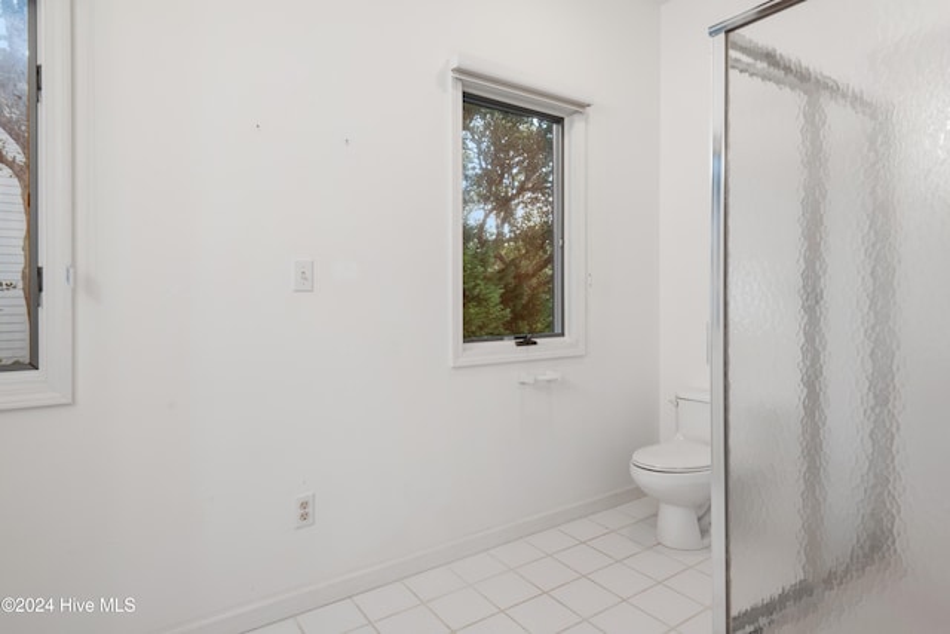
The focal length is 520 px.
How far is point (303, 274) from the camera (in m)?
1.758
